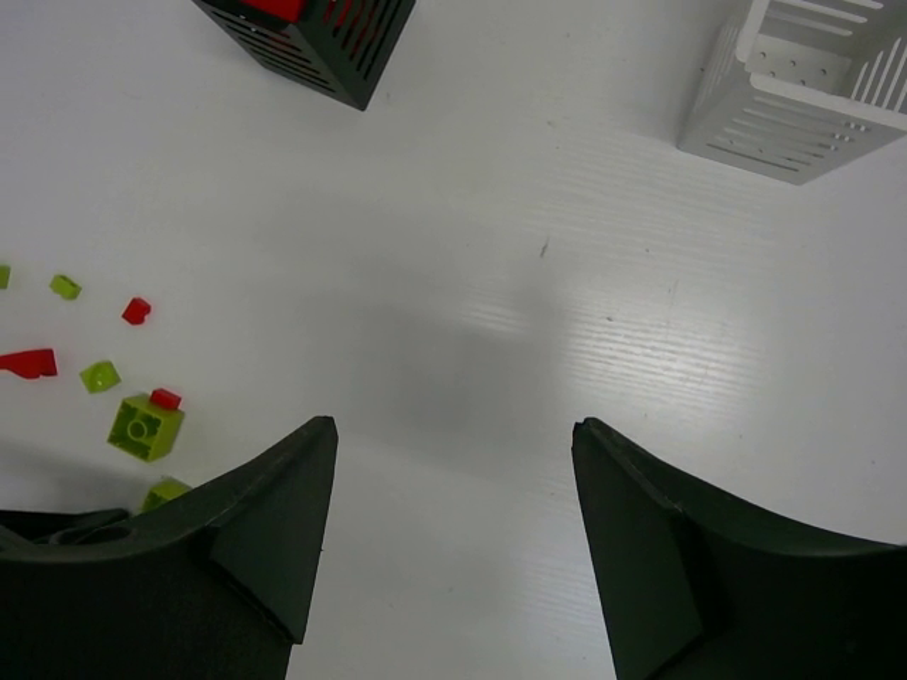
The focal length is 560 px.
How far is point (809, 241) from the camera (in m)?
0.319
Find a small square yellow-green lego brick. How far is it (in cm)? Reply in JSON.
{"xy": [64, 286], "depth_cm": 36.8}
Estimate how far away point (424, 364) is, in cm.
34.9
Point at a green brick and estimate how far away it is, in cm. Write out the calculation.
Location: (146, 428)
Edges: (118, 414), (173, 441)
Apparent span = √((173 − 118)² + (441 − 414)²) = 61 px
Real span ≈ 3.7 cm
Depth = focal length × real span ÷ apparent span = 560 × 3.7 ÷ 61 = 34.0 cm
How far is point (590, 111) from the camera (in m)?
0.329
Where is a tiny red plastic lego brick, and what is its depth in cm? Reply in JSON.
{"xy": [136, 310], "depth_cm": 36.4}
